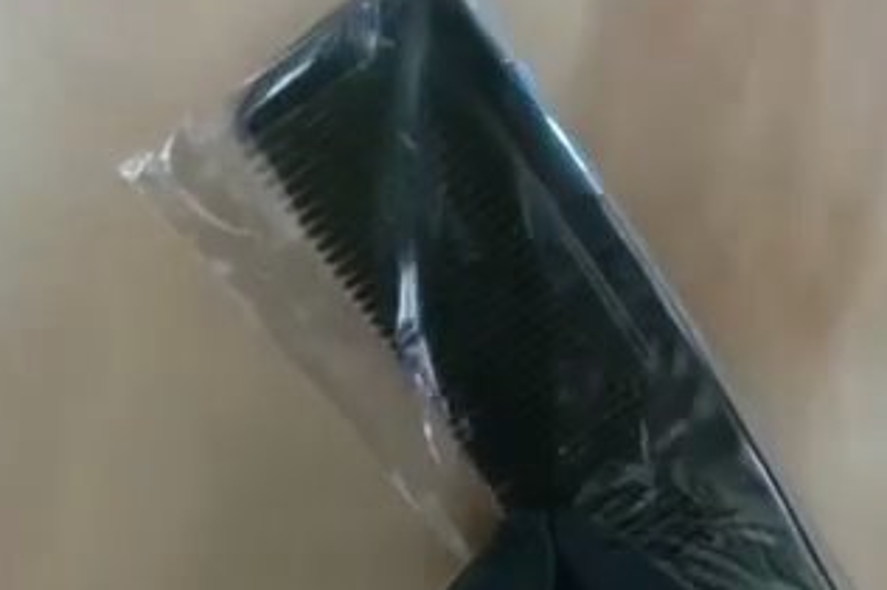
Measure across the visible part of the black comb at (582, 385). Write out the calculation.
Physical size ≈ 3.0 cm
Endpoints: (472, 462), (679, 318)
Size in pixels = √((679 - 472)² + (462 - 318)²) = 252 px
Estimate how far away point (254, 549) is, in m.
0.097
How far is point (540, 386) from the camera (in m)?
0.105
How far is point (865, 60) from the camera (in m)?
0.109
